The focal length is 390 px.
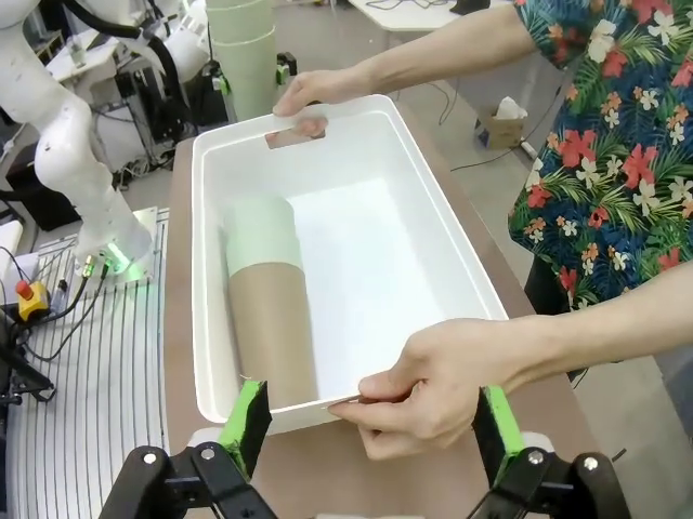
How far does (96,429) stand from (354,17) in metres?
4.514

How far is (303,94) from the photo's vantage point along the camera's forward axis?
0.453 metres

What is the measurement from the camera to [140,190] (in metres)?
2.106

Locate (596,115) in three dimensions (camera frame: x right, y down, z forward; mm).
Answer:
(367, -238, 459)

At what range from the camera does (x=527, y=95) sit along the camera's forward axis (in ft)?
6.891

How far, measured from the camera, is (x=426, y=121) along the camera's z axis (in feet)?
8.232

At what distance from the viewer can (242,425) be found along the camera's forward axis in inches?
4.27

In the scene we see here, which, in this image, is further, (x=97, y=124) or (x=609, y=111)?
(x=97, y=124)

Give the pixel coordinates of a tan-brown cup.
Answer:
(272, 331)

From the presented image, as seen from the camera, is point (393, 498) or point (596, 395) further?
point (596, 395)

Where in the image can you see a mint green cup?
(261,239)

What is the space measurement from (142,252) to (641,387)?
1.994 meters

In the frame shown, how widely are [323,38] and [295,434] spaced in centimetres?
381.6

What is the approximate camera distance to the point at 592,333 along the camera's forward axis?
0.835 ft

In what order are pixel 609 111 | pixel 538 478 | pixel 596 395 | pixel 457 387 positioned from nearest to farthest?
pixel 538 478 → pixel 457 387 → pixel 609 111 → pixel 596 395

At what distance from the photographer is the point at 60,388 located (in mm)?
663

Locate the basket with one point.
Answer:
[197,248]

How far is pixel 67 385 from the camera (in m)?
0.669

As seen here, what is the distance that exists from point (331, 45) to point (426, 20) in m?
2.089

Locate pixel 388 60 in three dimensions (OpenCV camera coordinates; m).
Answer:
(0.054, -0.286, 0.460)
